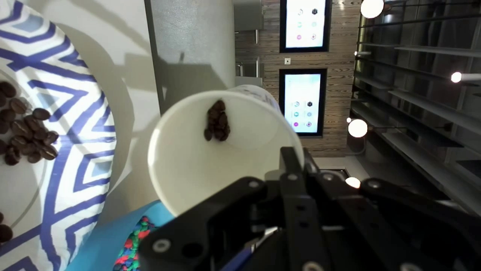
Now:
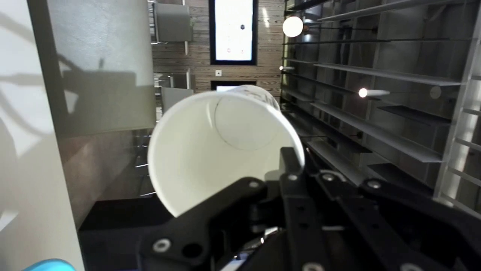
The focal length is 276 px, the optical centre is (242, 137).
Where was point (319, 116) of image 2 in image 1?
[398, 105]
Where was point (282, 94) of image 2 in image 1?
[355, 82]
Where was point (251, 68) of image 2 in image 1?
[322, 55]
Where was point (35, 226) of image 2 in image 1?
[145, 179]
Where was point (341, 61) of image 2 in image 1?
[428, 42]
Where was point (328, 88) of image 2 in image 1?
[411, 74]
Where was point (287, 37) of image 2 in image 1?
[364, 19]
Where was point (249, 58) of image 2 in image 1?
[320, 44]
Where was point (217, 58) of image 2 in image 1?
[287, 45]
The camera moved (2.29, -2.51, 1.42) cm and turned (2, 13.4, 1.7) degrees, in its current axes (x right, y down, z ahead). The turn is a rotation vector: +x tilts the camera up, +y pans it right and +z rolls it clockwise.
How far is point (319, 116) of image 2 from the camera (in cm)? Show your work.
In image 1: (398, 105)
Lens distortion: small
Without the rotation = (398, 105) rotated by (-2, -13.4, -1.7) degrees = (320, 114)
Parallax in y = 114 - 116 = -2 px, too small to triangulate
Depth by eye ~ 374.9 cm
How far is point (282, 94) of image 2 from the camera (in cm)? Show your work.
In image 1: (355, 82)
Lens distortion: small
Without the rotation = (355, 82) rotated by (-2, -13.4, -1.7) degrees = (283, 93)
Parallax in x = 283 - 282 = 1 px, too small to triangulate
Depth by eye ~ 412.5 cm
